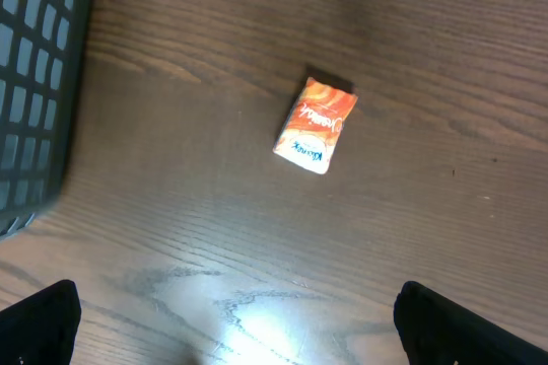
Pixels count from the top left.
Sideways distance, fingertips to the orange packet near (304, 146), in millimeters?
About 61mm to the right.
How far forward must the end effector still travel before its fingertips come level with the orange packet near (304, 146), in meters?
Around 0.203m forward.
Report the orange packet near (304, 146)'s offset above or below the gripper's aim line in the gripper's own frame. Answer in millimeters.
The gripper should go 27mm down.
